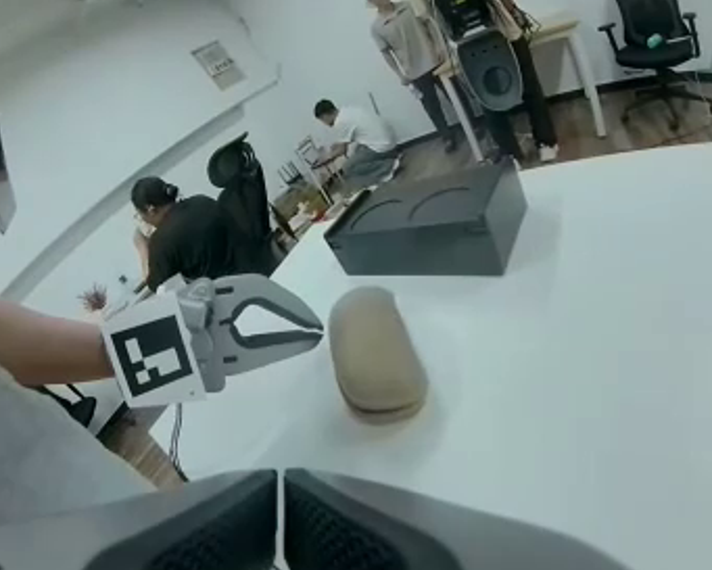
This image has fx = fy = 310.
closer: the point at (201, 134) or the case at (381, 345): The case at (381, 345).
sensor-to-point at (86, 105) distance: 1.71 metres.
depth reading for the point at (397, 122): 3.07 metres.
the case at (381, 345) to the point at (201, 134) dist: 2.94 metres.
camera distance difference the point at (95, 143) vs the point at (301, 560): 1.70 metres.
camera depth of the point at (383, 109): 3.04 metres.
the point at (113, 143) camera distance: 1.89 metres.
